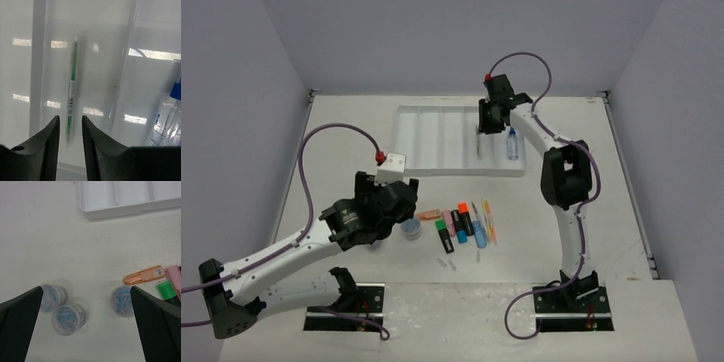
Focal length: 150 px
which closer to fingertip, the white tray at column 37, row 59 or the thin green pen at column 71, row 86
The thin green pen
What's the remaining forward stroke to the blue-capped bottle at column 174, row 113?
0.4 inches
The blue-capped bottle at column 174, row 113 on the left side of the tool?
No
